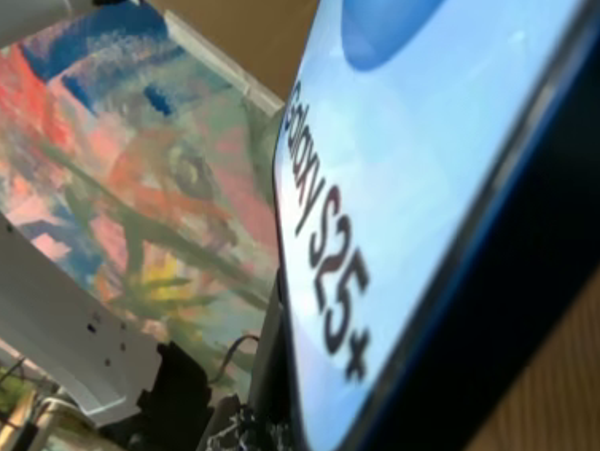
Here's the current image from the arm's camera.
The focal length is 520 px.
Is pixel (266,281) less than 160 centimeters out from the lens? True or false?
True.

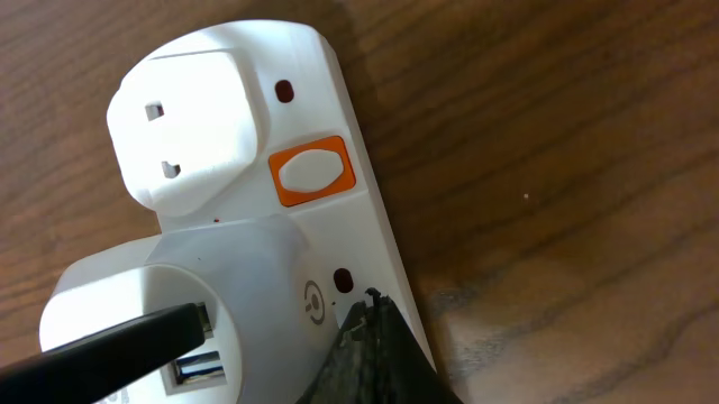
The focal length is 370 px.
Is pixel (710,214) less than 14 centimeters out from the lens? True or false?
True.

